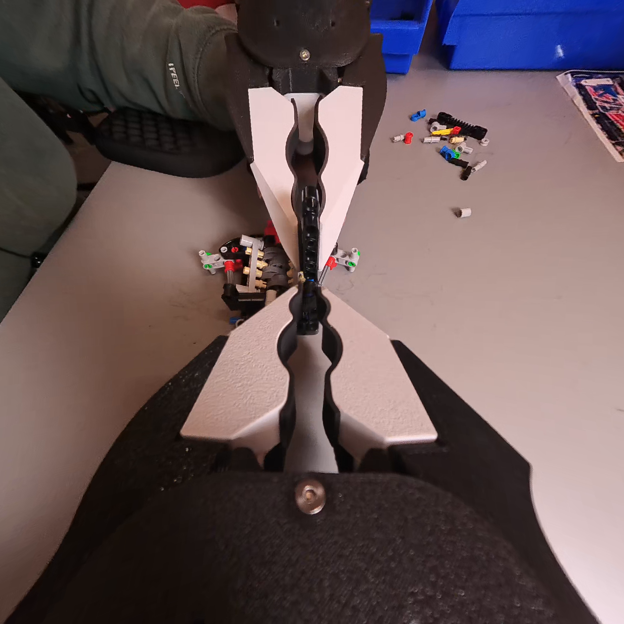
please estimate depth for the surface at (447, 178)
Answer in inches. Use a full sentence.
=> The z-distance from the camera to the surface at (447, 178) is 9.9 in.
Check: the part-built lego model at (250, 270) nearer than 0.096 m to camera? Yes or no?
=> no
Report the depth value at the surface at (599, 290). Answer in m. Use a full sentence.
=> From the viewpoint of this photo, the surface at (599, 290) is 0.190 m away.
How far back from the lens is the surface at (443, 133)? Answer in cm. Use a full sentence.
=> The z-distance from the camera to the surface at (443, 133) is 27.8 cm.
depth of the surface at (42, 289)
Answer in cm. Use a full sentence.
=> Looking through the camera, the surface at (42, 289) is about 21.8 cm away.
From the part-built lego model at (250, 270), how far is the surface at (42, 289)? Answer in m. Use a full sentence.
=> The part-built lego model at (250, 270) and the surface at (42, 289) are 0.187 m apart.
